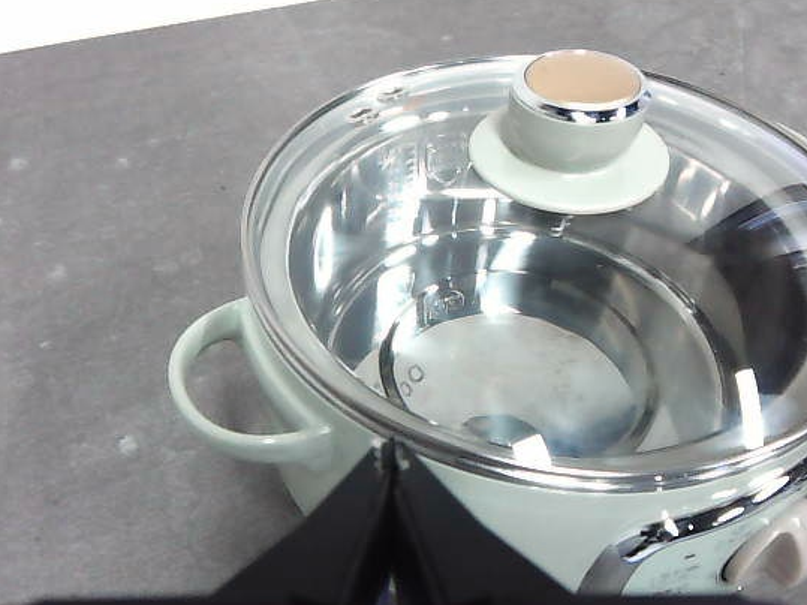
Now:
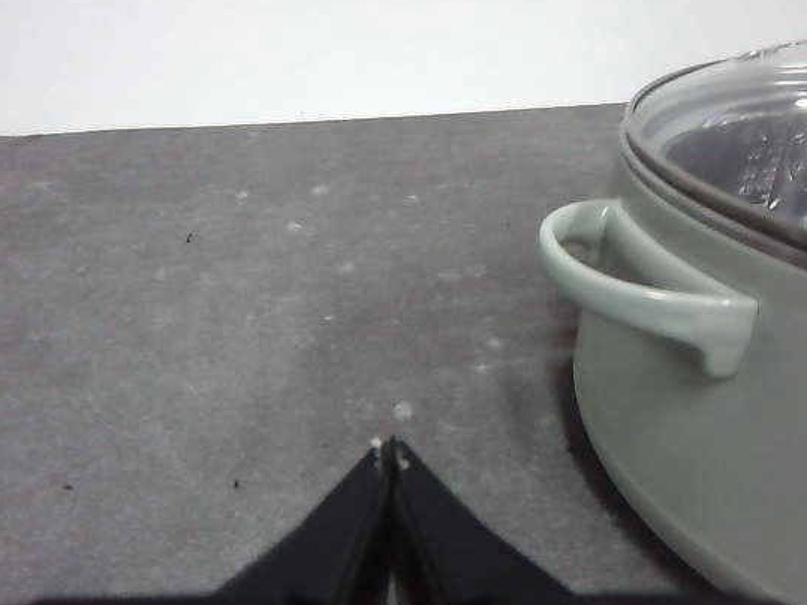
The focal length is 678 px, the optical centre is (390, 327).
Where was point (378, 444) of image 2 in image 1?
[103, 494]
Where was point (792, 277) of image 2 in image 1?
[345, 421]
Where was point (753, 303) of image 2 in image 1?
[328, 432]
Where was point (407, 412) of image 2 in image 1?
[132, 445]
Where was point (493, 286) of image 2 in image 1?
[209, 275]
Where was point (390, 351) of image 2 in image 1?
[111, 375]
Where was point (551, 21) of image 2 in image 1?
out of view
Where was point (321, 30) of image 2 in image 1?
out of view
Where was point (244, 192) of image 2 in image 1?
out of view
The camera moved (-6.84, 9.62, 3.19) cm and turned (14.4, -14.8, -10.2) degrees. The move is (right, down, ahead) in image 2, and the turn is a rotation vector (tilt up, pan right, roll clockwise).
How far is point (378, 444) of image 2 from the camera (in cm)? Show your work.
Match in image 1: (103, 494)
Lens distortion: small
With the camera's turn undone = (103, 494) rotated by (-14.4, 14.8, 10.2) degrees = (238, 628)
Shift in y = 628 - 444 = 184 px
Pixels from centre = 628 - 327 = 301 px
Depth = (focal length * move down - pixels from centre * move ahead) / shift = (678 * 9.62 - 301 * 3.19) / 184 = (6522.36 - 960.19) / 184 = 5562.17 / 184 = 30.2 cm
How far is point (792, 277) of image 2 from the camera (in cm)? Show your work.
Match in image 1: (345, 421)
Lens distortion: small
With the camera's turn undone = (345, 421) rotated by (-14.4, 14.8, 10.2) degrees = (491, 613)
Shift in y = 613 - 277 = 336 px
Pixels from centre = 613 - 327 = 286 px
Depth = (focal length * move down - pixels from centre * move ahead) / shift = (678 * 9.62 - 286 * 3.19) / 336 = (6522.36 - 912.34) / 336 = 5610.02 / 336 = 16.7 cm
